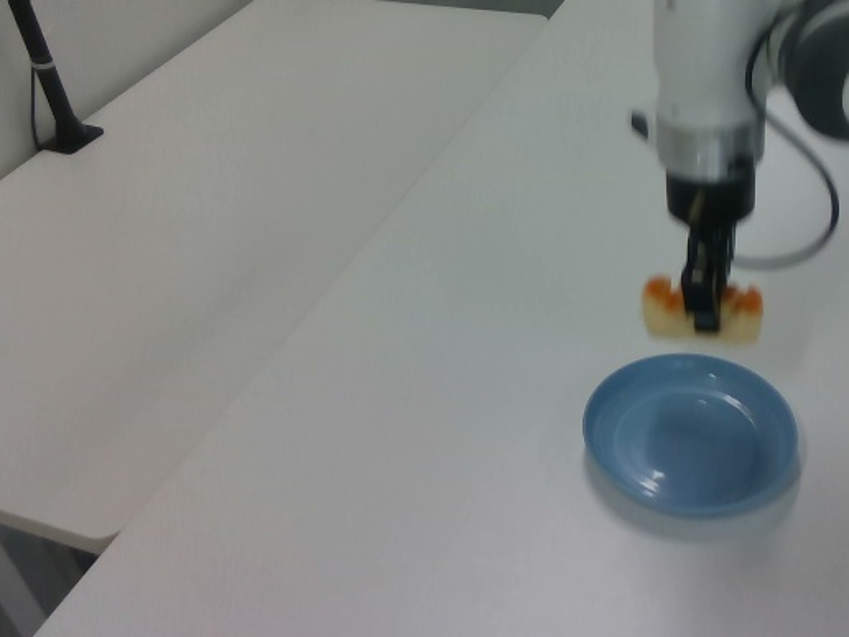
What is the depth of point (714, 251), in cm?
84.5
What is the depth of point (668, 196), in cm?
84.8
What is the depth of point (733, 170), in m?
0.796
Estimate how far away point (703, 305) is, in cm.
85.7
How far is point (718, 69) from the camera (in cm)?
74.4
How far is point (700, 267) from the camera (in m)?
0.841
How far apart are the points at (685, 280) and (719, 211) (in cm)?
6.4
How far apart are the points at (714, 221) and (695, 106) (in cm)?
10.8
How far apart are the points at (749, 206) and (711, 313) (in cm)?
9.9
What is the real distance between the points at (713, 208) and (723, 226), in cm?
2.1
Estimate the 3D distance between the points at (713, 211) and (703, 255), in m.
0.043
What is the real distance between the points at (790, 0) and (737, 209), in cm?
17.6
